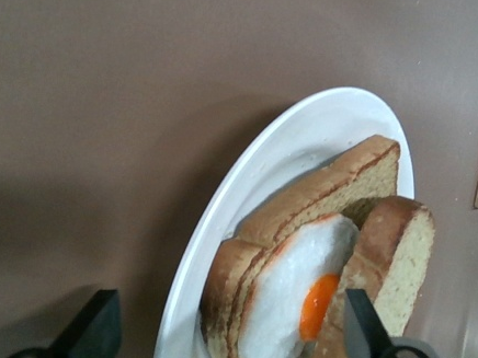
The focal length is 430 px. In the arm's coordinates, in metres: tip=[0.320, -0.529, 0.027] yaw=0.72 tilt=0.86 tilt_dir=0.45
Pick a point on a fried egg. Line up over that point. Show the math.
Fried egg: pixel (294, 307)
Where the gripper would land: (176, 269)
Error right in the picture ≈ 0.045 m
Error up in the picture ≈ -0.030 m
Picture right, in the arm's axes = (cos(yaw), sin(yaw)) = (cos(0.72), sin(0.72)) = (0.752, 0.659)
Picture up, in the arm's axes = (-sin(yaw), cos(yaw)) = (-0.659, 0.752)
Move = error right * picture right + error up * picture up = 0.045 * (0.752, 0.659) + (-0.030) * (-0.659, 0.752) = (0.054, 0.007) m
Goal = tip + move = (0.320, -0.529) + (0.054, 0.007) = (0.374, -0.522) m
Distance to move = sqrt(0.054^2 + 0.007^2) = 0.054 m
Already lined up (within 0.02 m)? 0.054 >= 0.02, so no
